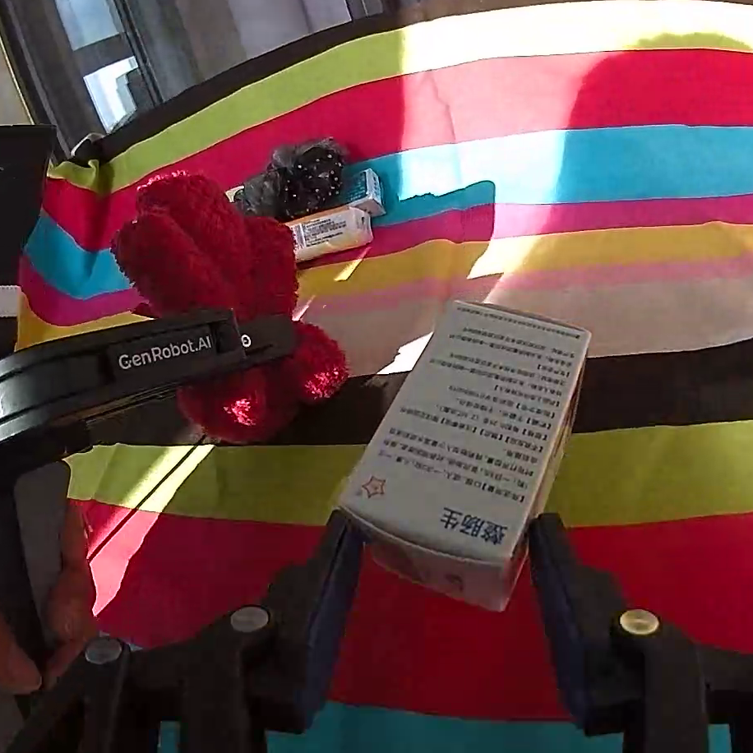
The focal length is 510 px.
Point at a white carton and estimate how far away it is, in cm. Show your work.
Location: (449, 482)
Edges: (385, 414), (553, 476)
Apparent size = √((553 - 385)² + (476 - 414)²) = 179 px
Actual size ≈ 4.2 cm
Distance = focal length · actual size / apparent size = 510 · 4.2 / 179 = 12.0 cm
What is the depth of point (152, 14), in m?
0.40
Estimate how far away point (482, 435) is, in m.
0.12
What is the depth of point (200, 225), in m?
0.18
